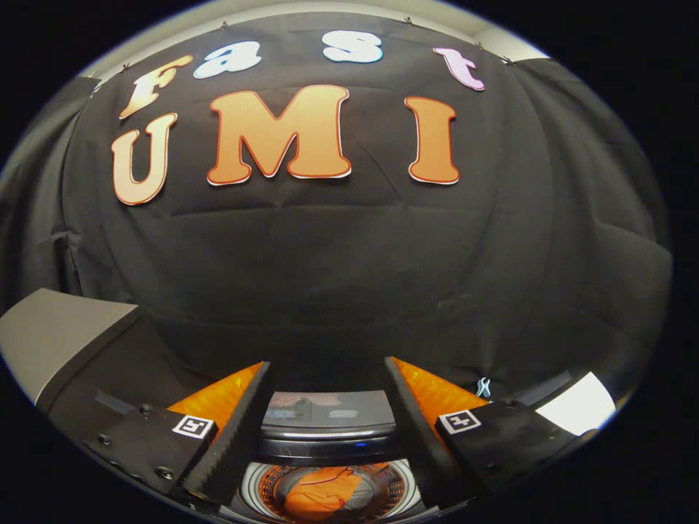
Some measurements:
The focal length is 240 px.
Q: For this image, determine the depth of the point at (159, 295). [m] Roughly is fine.
A: Roughly 0.64 m from the viewpoint.
Q: Please report the distance between the lens and the point at (317, 381). [m] Roughly is fine.
A: Close to 0.81 m.
Q: I'd like the distance from the camera to the point at (384, 244). [m] Roughly is fine.
A: About 0.66 m from the camera.
Q: How far away from the viewer does the point at (507, 163) sit (m)? Roughly is fine.
A: 0.61 m, roughly.
Q: Identify the one closer to the camera: the point at (307, 142) or the point at (283, 336).
A: The point at (307, 142) is closer to the camera.
Q: How far would I have to move to get from the point at (317, 381) to the point at (307, 142) in a straight line (m)? Roughly is fine.
A: My estimate is 0.93 m.
